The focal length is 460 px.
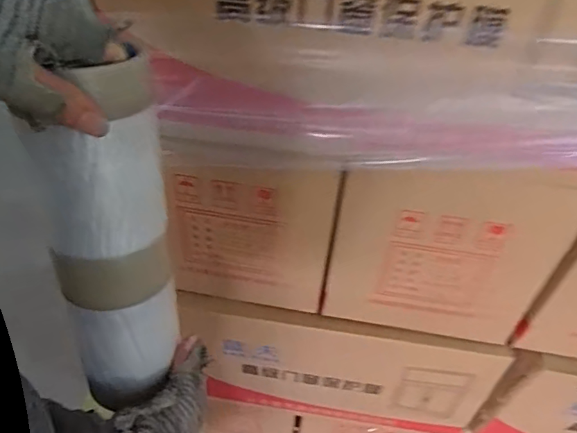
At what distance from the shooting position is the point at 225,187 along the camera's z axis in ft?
1.965

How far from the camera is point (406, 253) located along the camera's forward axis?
0.632 metres

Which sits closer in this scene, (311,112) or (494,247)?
(311,112)

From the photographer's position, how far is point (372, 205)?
22.71 inches

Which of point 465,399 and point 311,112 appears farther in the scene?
point 465,399

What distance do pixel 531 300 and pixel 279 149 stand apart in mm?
418

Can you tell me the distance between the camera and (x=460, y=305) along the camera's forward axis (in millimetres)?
680

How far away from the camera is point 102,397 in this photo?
40.3 centimetres

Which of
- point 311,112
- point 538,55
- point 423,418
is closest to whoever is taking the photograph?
point 538,55

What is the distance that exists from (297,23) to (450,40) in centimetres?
14.1

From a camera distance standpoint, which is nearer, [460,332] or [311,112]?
[311,112]

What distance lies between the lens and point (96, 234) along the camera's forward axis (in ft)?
1.037

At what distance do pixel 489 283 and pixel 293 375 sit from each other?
0.389 meters

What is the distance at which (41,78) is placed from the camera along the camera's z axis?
0.239 m

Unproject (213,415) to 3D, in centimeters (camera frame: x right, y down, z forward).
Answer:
(-18.3, 48.7, 113.8)

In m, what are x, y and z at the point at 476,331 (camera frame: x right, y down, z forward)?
(0.286, 0.175, 0.708)

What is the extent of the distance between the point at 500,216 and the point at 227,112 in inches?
13.60

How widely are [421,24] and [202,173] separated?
1.012ft

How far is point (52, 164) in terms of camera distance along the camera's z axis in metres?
0.288

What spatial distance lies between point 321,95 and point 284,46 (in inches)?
2.45

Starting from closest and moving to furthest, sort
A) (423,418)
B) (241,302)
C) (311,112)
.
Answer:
(311,112) < (241,302) < (423,418)

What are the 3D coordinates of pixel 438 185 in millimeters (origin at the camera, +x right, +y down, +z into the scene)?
(173, -35, 534)

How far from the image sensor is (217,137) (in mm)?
527
